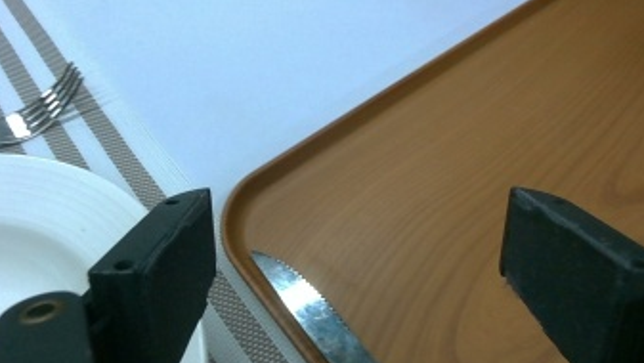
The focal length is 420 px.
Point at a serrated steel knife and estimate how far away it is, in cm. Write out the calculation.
Pixel: (327, 335)
Opposite edges: (318, 345), (345, 324)
Size in the image = √((345 - 318)² + (345 - 324)²) = 34 px
Real size ≈ 1.4 cm
Depth = focal length × real size / size in the image = 420 × 1.4 / 34 = 17.3 cm
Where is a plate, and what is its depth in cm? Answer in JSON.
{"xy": [8, 241], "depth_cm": 16.8}
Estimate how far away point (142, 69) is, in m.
0.26
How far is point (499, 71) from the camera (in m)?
0.26
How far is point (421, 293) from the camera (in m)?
0.18
